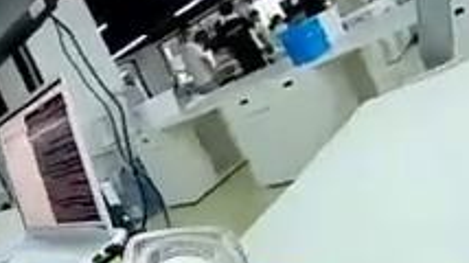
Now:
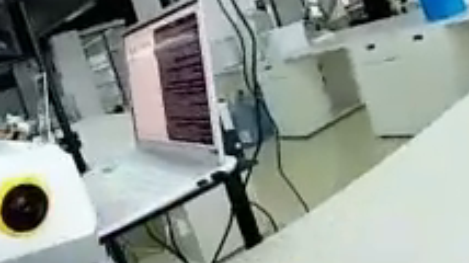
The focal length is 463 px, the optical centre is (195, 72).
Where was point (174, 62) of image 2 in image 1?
[48, 145]
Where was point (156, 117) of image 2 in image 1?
[40, 202]
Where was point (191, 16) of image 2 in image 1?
[58, 97]
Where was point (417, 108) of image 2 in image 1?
[296, 154]
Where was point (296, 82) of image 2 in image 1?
[175, 150]
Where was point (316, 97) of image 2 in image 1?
[198, 162]
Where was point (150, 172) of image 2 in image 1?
[43, 257]
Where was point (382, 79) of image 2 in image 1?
[259, 132]
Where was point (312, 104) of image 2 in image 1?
[194, 170]
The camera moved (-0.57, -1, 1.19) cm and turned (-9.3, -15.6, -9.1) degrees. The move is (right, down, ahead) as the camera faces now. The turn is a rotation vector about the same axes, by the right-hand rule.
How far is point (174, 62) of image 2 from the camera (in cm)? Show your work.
Match in image 1: (48, 145)
Lens distortion: too large to triangulate
Estimated depth ≈ 71.8 cm
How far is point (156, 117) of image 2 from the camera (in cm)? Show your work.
Match in image 1: (40, 202)
Lens distortion: too large to triangulate
Estimated depth ≈ 80.5 cm
